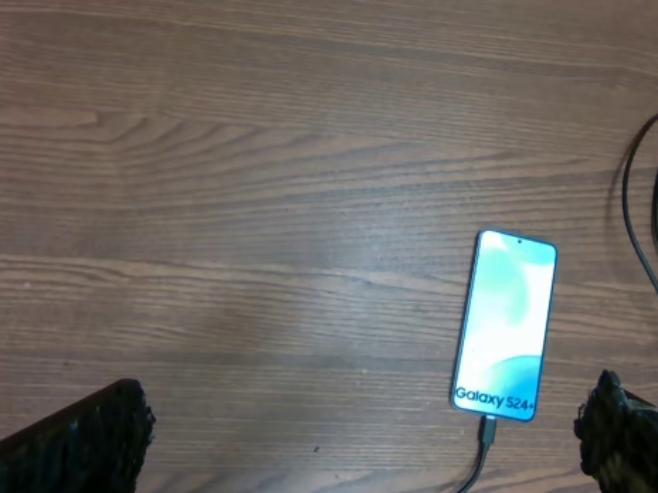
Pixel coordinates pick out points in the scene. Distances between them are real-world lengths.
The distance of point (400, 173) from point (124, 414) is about 0.35 meters.
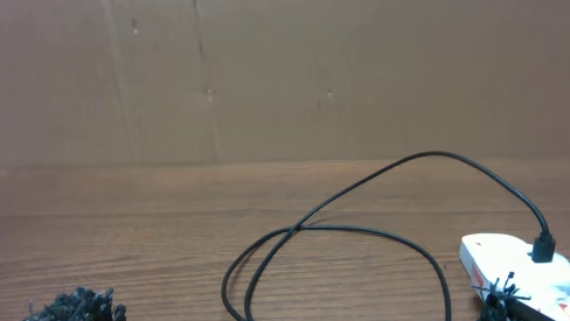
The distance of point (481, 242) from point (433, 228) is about 0.08 meters.
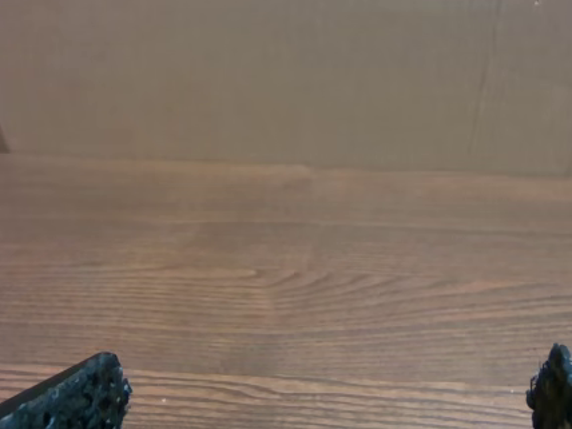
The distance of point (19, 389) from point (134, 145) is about 0.42 meters.
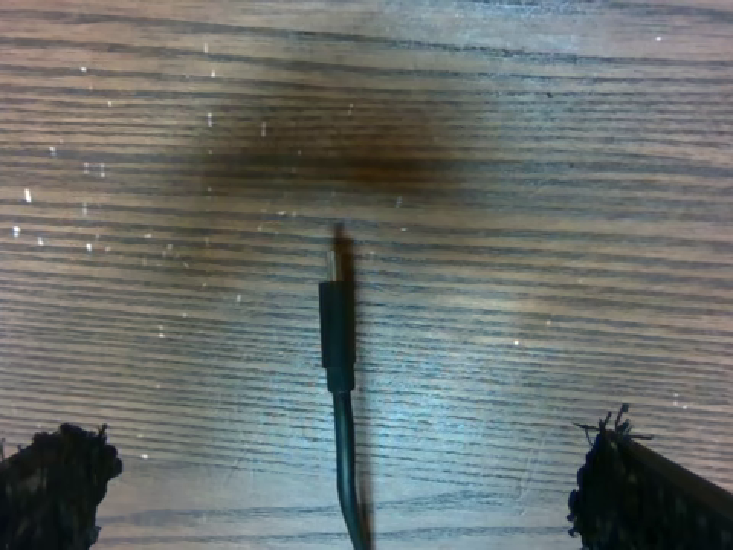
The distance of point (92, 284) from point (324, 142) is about 0.07 meters.
